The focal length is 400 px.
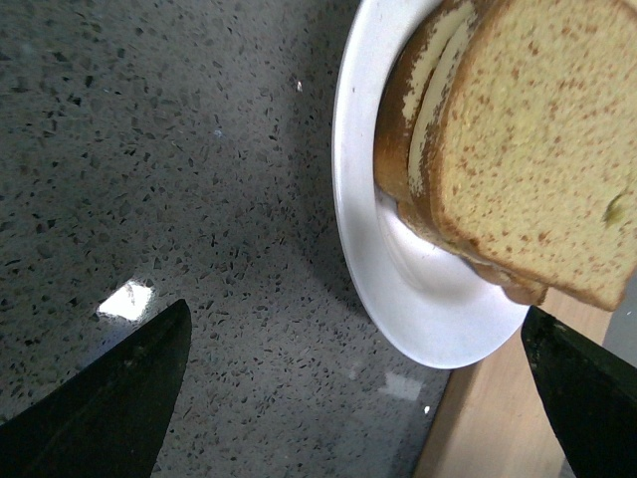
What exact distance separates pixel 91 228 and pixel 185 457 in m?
0.086

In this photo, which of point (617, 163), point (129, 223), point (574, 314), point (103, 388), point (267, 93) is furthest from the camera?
point (574, 314)

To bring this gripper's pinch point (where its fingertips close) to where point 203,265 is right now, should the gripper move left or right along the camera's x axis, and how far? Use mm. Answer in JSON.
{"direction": "left", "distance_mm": 47}

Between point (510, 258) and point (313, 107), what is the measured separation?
9.5 centimetres

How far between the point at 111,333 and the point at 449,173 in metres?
0.118

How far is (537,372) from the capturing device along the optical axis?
0.310 ft

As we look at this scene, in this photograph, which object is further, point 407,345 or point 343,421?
point 343,421

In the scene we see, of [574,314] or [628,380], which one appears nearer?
[628,380]

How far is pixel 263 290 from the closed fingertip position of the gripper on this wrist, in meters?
0.055

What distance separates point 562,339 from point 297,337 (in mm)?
99

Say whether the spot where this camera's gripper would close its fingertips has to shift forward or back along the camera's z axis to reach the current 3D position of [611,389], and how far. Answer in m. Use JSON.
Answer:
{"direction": "back", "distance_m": 0.029}

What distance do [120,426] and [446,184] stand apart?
11.5 centimetres

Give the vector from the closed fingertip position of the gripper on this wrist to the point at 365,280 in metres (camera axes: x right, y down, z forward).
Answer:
(0.007, -0.009, 0.034)

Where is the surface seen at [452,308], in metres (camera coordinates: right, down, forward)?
(0.066, 0.031, 0.196)

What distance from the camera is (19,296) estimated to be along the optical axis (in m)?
0.100

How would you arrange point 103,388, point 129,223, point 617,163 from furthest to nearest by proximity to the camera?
point 617,163, point 129,223, point 103,388

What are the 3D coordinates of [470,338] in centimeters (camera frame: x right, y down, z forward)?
(7.4, 4.5, 19.2)

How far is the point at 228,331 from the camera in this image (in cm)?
14.1

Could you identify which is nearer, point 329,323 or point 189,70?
point 189,70

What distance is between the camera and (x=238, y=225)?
0.136 metres

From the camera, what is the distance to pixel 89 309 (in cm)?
11.1

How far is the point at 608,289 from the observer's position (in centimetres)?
18.4

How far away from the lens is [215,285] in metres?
0.135

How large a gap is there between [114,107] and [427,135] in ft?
0.314

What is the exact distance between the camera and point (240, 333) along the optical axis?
0.473ft

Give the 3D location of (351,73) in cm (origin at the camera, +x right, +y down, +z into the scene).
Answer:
(1.0, -5.1, 11.8)

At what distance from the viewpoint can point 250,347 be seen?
0.148 meters
